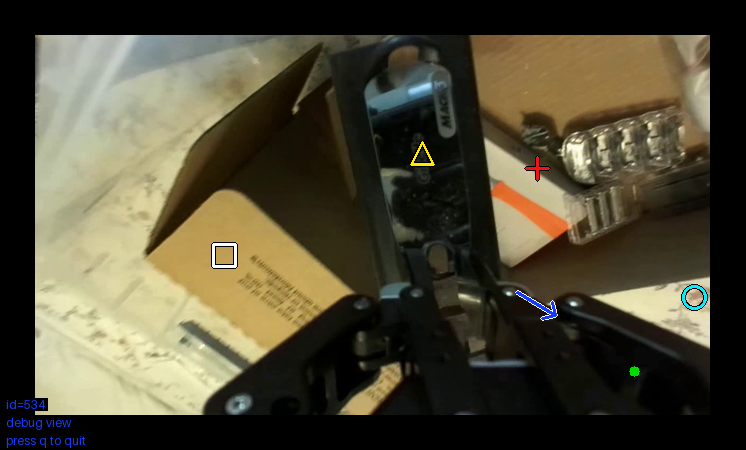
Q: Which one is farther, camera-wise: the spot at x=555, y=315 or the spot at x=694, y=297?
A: The spot at x=694, y=297 is more distant.
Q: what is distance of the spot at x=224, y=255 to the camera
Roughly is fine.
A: 24 cm from the camera.
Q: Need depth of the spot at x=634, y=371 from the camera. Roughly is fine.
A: I'd estimate 10 cm.
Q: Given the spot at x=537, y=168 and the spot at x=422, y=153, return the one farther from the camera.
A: The spot at x=537, y=168 is deeper.
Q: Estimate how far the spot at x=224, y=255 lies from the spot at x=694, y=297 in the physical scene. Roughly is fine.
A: I get 49 cm.
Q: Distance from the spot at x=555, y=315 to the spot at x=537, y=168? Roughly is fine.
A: Approximately 27 cm.
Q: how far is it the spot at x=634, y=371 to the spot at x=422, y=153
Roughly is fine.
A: Approximately 10 cm.
